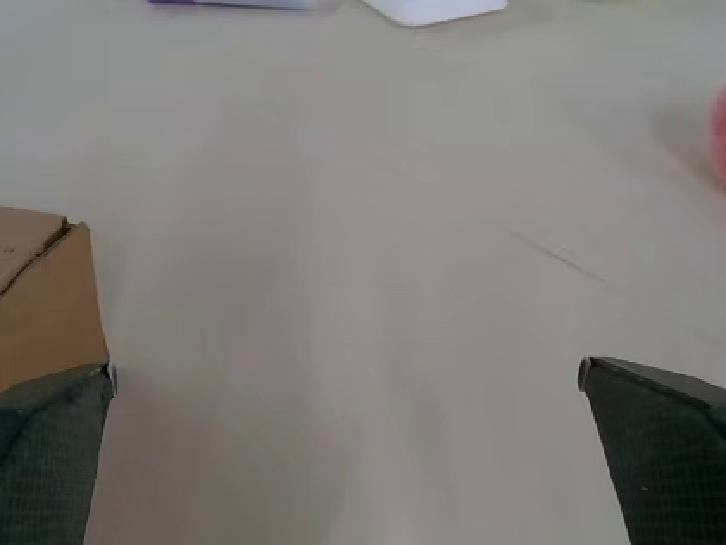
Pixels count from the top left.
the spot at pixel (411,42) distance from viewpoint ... 40 centimeters
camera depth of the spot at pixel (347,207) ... 28 centimeters
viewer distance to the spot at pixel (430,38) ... 41 centimeters
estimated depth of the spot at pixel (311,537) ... 17 centimeters
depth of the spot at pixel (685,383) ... 9 centimeters
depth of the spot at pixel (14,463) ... 7 centimeters
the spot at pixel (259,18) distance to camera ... 42 centimeters
